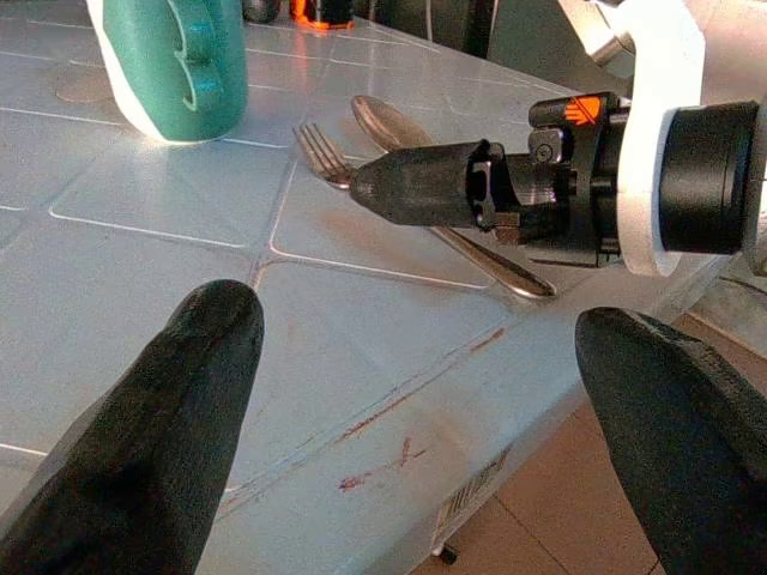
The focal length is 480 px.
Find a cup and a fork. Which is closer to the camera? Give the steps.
Cup: pixel (174, 53), depth ≈ 23.7 cm
Fork: pixel (326, 158), depth ≈ 28.1 cm
Comparison: 23.7 < 28.1
Closer: cup
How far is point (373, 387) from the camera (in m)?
0.16
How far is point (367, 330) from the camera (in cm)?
17.9
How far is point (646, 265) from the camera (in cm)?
15.1
